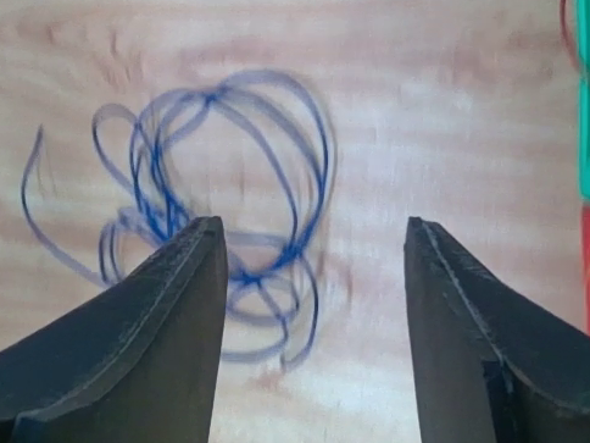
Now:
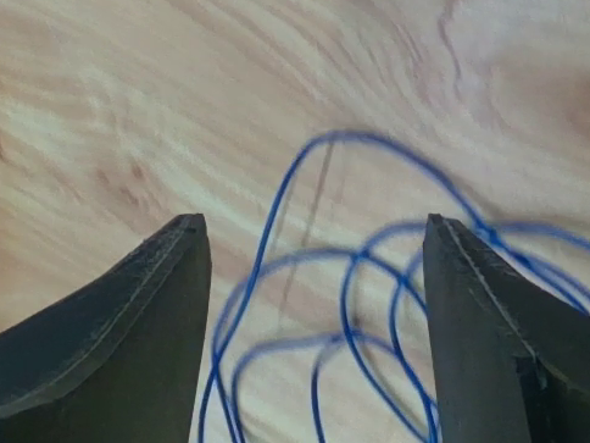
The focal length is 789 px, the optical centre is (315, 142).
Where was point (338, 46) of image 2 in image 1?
[71, 77]
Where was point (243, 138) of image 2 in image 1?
[37, 149]
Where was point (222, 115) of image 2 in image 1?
[23, 140]
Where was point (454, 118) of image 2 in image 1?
[133, 93]
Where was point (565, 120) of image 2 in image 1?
[179, 74]
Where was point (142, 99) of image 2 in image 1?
out of view
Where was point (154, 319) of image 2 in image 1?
on the gripper
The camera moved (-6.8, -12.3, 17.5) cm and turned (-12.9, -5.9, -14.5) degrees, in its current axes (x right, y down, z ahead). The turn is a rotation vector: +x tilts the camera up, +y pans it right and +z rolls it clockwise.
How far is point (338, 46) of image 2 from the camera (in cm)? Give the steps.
In image 1: (71, 77)
Lens distortion: small
Corrected for the turn = (71, 77) rotated by (12.9, 5.9, 14.5) degrees = (194, -154)
Parallax in y = -154 - 46 = -200 px
Pixels from centre = -154 - 142 = -296 px
Depth = (focal length * move down - pixels from centre * move ahead) / parallax = (789 * (-12.3) - (-296) * 17.5) / (-200) = (-9704.7 - (-5180)) / (-200) = -4524.7 / (-200) = 22.6 cm
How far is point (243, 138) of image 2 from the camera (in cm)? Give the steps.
In image 1: (37, 149)
Lens distortion: small
Corrected for the turn = (37, 149) rotated by (12.9, 5.9, 14.5) degrees = (147, -88)
Parallax in y = -88 - 138 = -226 px
Pixels from centre = -88 - 142 = -230 px
Depth = (focal length * move down - pixels from centre * move ahead) / parallax = (789 * (-12.3) - (-230) * 17.5) / (-226) = (-9704.7 - (-4025)) / (-226) = -5679.7 / (-226) = 25.1 cm
